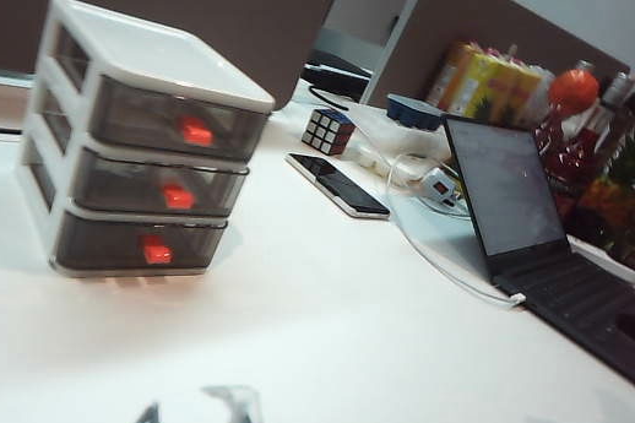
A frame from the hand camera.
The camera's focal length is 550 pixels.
- Camera-to-drawer range? Measure in cm. Digits only.
= 38.3
- Teleop here, how wide is the drawer so I can set the jaws? Measure in cm. Digits only.
= 3.9
- For the log: distance between the phone near column 340, row 185 and the laptop near column 519, row 200? Measure in cm. Digits only.
= 26.1
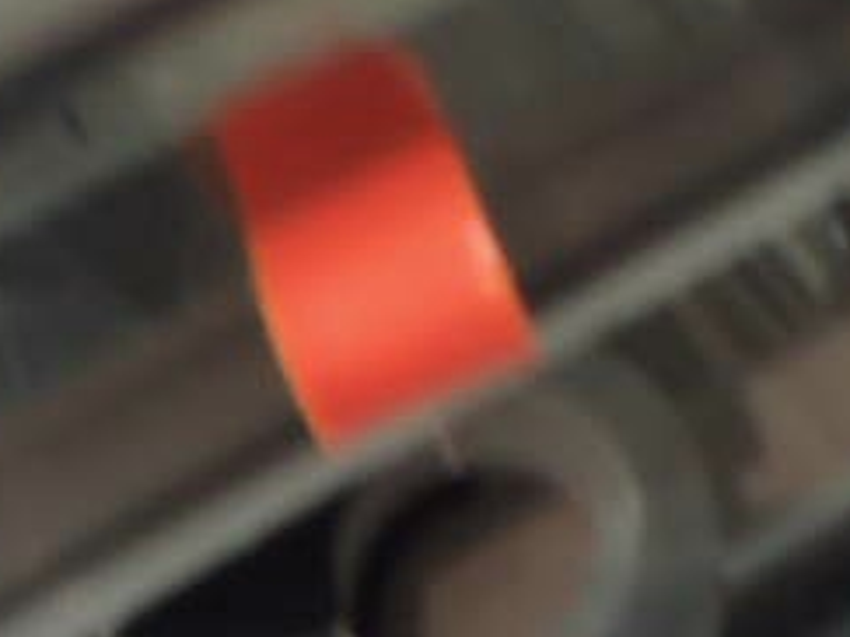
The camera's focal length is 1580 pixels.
- Camera-to-handles range? Measure in cm. Digits only.
= 10.8
- Teleop here, how wide is the handles so I can set the jaws? Measure in cm. Digits only.
= 1.6
